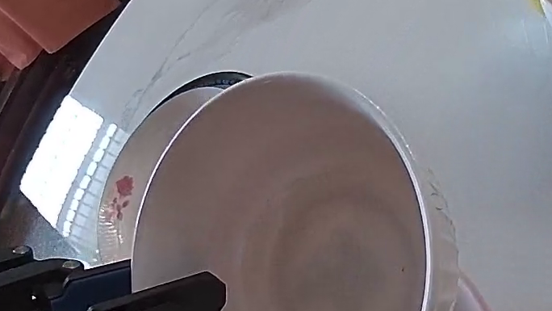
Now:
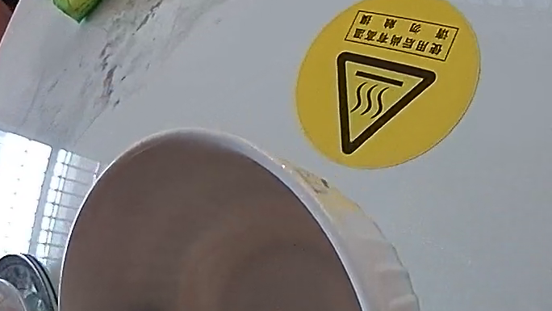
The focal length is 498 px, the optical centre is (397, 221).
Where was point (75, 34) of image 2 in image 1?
out of view
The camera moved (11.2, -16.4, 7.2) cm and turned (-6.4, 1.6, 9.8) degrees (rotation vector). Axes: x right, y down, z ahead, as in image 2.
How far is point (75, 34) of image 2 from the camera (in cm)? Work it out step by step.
In image 1: out of view, so can't triangulate
Estimated depth ≈ 37.6 cm
